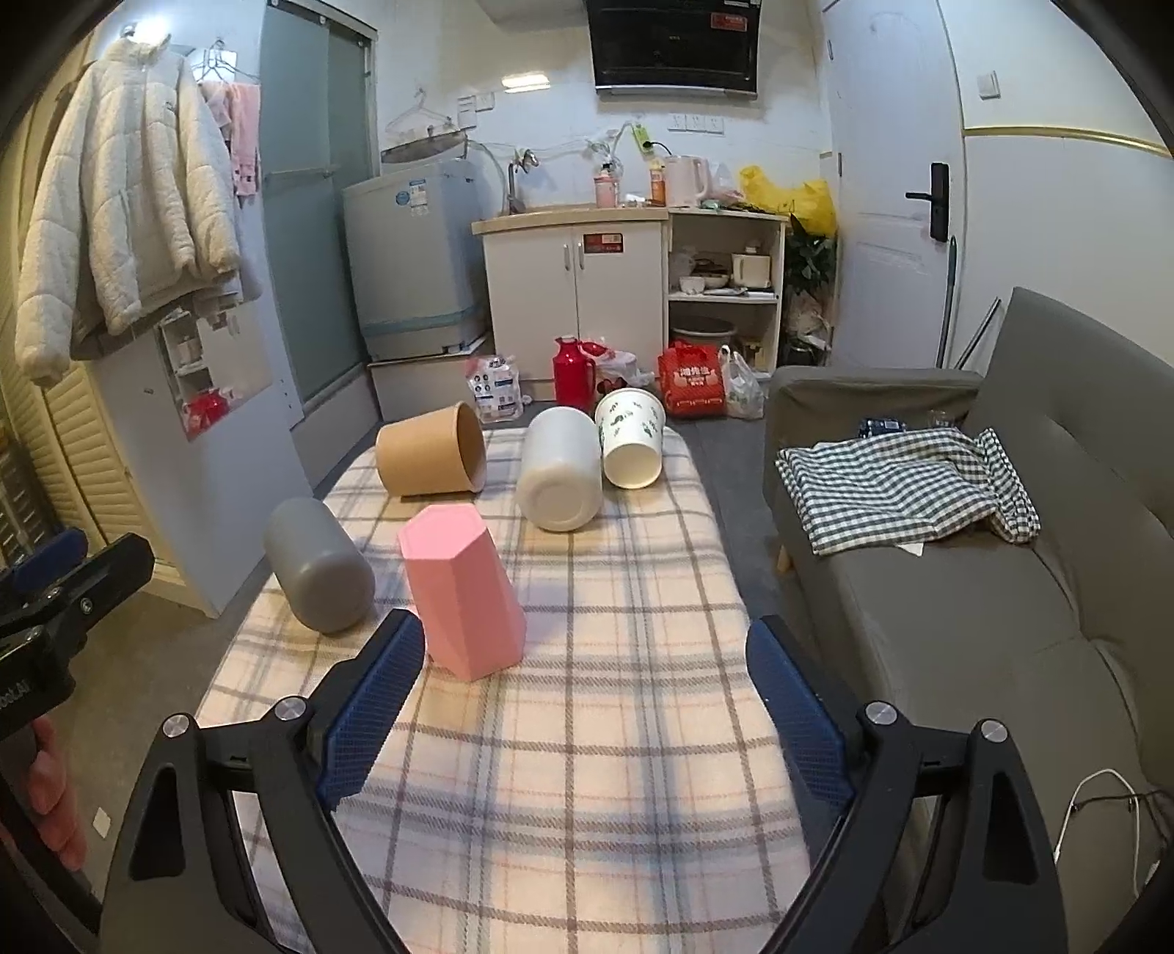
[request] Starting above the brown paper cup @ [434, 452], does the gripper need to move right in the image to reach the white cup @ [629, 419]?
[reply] Yes
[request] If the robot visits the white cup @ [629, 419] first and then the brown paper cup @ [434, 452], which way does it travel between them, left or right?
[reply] Left
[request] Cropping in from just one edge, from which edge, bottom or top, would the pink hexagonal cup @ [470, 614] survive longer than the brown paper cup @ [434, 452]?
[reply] Top
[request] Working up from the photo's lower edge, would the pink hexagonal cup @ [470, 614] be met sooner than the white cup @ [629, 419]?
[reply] Yes
